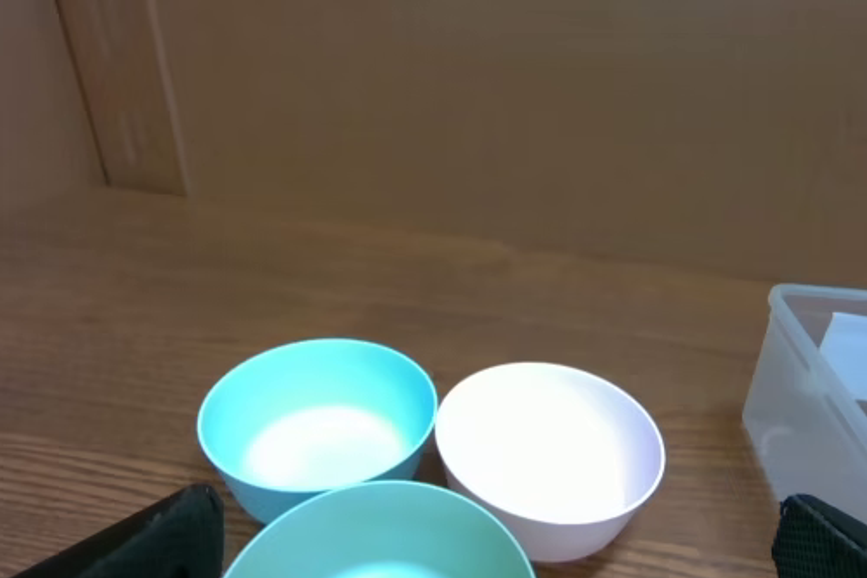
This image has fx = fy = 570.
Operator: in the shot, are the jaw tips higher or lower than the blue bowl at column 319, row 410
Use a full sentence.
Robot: In the shot, the jaw tips appear lower than the blue bowl at column 319, row 410.
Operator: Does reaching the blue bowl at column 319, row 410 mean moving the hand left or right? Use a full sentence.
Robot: To bring the tool in line with the blue bowl at column 319, row 410, nudge it left.
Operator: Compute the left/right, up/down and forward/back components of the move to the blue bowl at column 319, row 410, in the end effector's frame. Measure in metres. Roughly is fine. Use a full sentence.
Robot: Using the gripper's own axes, the move from the fingertips to the blue bowl at column 319, row 410 is 0.12 meters to the left, 0.14 meters down and 0.22 meters forward.
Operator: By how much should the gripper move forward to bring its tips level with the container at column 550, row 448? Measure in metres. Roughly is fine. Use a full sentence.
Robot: The gripper's remaining advance to be level with the container at column 550, row 448 is 0.20 meters.
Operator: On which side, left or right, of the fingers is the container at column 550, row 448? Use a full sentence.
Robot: To reach the container at column 550, row 448, the hand has to go right.
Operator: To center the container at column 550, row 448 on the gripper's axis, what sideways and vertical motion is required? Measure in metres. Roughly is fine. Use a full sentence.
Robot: The in-plane displacement from the gripper axis to the container at column 550, row 448 amounts to 0.03 meters to the right and 0.15 meters down.
